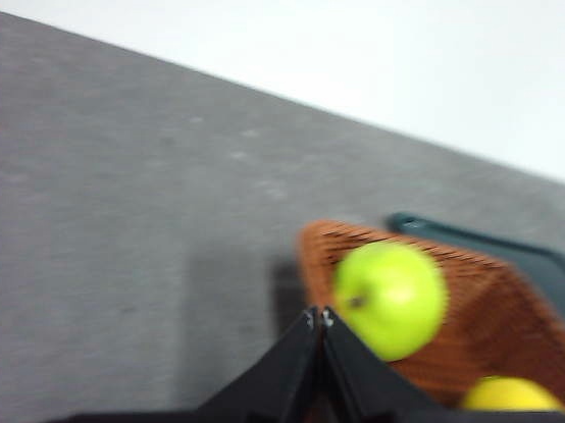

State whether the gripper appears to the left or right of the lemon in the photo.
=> left
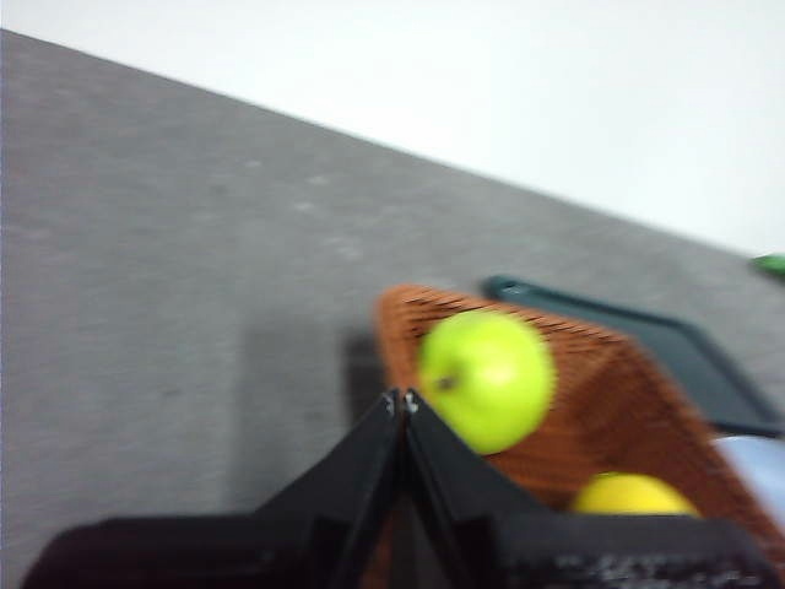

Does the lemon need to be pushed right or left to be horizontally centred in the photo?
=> left
